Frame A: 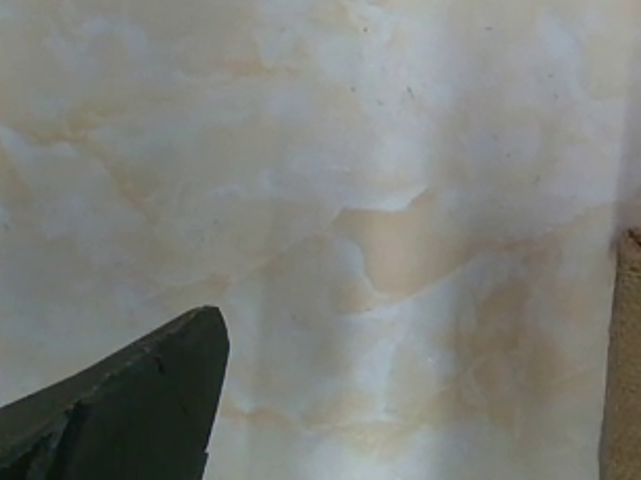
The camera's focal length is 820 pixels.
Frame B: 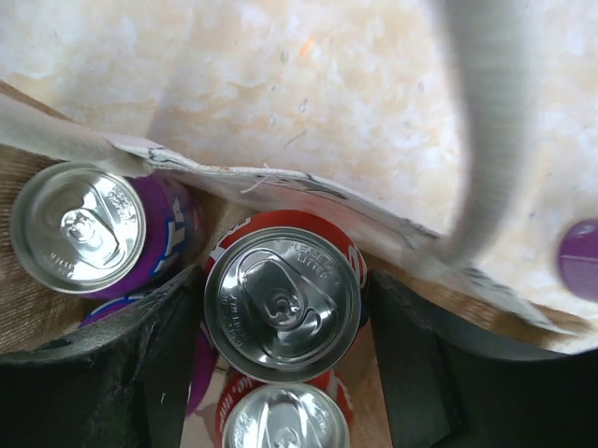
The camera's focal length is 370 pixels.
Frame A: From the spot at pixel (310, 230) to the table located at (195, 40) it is 6.1 centimeters.
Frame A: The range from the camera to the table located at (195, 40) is 23.1 centimeters.
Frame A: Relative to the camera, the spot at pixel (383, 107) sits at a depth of 23.7 centimeters.
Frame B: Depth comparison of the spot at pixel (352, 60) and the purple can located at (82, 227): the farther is the spot at pixel (352, 60).
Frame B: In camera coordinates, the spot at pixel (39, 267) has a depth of 14.8 centimeters.
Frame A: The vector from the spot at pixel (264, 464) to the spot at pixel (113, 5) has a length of 13.1 centimeters.
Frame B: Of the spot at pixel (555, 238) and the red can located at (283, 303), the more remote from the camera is the spot at pixel (555, 238).
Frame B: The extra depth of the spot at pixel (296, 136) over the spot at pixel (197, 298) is 13.5 centimeters.
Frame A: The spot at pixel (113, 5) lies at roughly 22.9 centimeters from the camera.
